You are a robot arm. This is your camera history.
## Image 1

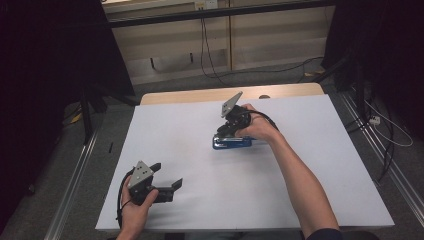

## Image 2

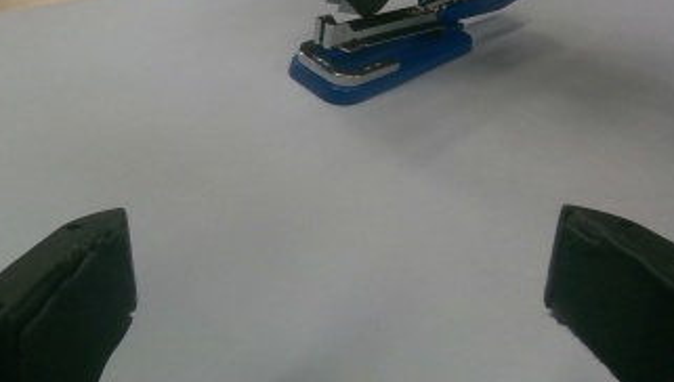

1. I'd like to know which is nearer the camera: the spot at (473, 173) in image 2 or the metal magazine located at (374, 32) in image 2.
spot at (473, 173) in image 2
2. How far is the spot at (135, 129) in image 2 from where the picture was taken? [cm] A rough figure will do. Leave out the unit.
23
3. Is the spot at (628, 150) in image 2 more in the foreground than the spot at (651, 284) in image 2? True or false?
False.
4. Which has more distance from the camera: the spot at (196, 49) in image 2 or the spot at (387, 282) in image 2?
spot at (196, 49) in image 2
